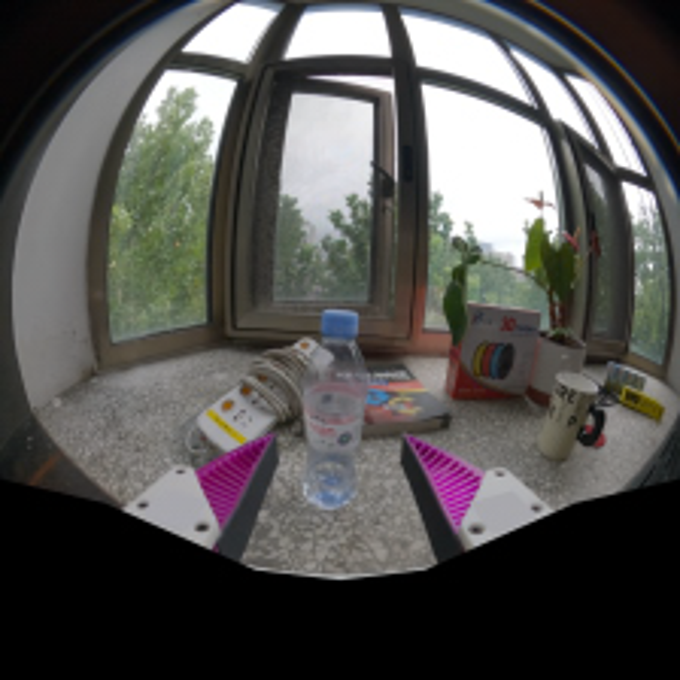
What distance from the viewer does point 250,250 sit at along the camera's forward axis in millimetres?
771

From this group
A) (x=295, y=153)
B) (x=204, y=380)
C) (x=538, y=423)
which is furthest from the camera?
(x=295, y=153)

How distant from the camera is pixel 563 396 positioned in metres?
0.285

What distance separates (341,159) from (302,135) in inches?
7.40

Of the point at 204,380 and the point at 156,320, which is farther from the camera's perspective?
the point at 156,320

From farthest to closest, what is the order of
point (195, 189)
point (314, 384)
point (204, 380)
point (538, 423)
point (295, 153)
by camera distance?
point (295, 153) → point (195, 189) → point (204, 380) → point (538, 423) → point (314, 384)

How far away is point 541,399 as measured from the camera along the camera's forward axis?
0.477m

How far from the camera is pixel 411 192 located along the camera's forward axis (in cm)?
64.3

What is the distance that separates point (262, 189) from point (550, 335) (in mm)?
944

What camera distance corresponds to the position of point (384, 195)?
2.657 feet

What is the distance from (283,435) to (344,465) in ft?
0.618

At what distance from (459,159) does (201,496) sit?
1050 mm

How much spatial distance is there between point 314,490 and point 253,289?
0.708m

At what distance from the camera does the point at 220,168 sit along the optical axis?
686 mm

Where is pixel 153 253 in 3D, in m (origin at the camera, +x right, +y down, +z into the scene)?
(-0.568, -0.260, 0.624)

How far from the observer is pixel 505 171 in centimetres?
69.2

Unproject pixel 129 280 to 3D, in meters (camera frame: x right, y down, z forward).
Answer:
(-0.624, -0.172, 0.578)

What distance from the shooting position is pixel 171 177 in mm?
582

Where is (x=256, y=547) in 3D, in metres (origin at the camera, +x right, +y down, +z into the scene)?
(-0.082, 0.205, 0.187)

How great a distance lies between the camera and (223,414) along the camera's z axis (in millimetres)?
338

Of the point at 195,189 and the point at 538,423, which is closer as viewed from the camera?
the point at 538,423

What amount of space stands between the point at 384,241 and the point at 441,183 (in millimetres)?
297

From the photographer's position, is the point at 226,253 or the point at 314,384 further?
the point at 226,253
